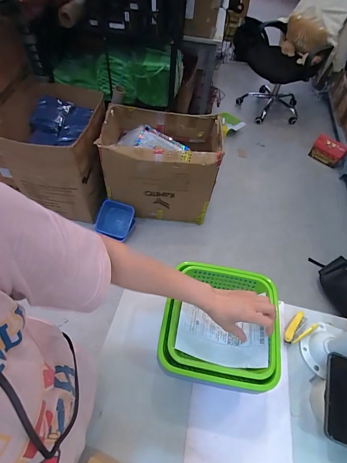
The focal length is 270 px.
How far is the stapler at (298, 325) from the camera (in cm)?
64.9
